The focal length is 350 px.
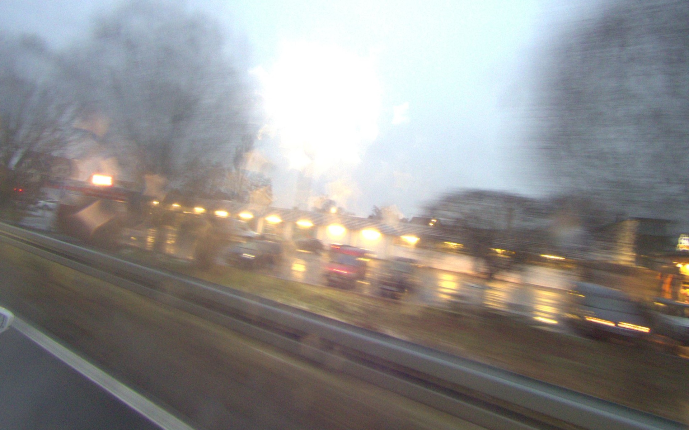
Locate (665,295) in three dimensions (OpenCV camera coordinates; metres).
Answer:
(3.87, 0.83, 4.29)

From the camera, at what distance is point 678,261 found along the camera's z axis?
426 centimetres

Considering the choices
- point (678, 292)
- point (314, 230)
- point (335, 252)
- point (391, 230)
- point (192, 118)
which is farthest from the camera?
point (314, 230)

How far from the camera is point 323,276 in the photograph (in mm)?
16708

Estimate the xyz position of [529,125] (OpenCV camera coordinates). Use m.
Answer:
(0.80, -0.42, 1.55)

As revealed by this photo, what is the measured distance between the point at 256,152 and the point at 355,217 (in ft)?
114

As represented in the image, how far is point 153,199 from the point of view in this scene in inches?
376

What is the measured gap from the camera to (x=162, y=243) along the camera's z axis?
33.2 ft

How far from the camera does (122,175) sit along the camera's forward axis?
868cm

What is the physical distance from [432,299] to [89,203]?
19.5 metres

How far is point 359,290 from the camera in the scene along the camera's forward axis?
16434 millimetres

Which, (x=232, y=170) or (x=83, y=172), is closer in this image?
(x=232, y=170)

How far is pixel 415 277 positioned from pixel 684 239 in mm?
10473

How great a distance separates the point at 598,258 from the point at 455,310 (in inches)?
426

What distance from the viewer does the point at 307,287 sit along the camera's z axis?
52.6 feet

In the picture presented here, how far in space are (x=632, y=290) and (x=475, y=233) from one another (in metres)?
10.1

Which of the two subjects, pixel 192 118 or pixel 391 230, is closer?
pixel 192 118

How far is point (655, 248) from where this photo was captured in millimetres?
4700

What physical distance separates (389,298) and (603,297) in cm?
1123

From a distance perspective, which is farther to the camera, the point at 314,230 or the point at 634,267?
the point at 314,230

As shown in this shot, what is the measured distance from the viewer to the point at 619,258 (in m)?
4.39

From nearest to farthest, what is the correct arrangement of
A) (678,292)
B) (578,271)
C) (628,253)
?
(678,292) < (628,253) < (578,271)

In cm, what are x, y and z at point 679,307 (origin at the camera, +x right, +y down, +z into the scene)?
(407, 98, 432)
